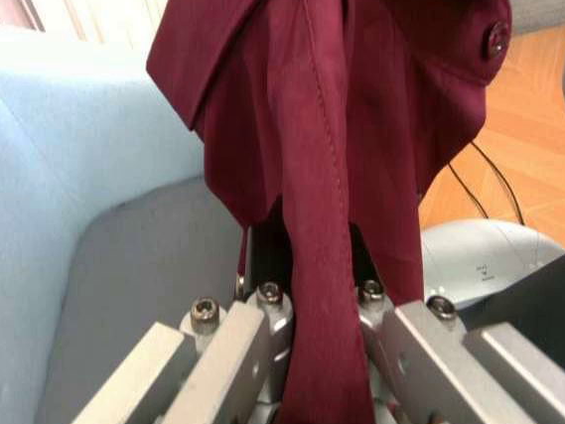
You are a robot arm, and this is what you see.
Camera-to-pixel <63, 412> range (inches)?
Answer: 20.8
Between pixel <528, 91> and pixel <97, 153>, how far is it (inches)?
Answer: 68.5
Pixel <30, 154> to pixel <47, 342>, how far (inches)?
Answer: 11.1
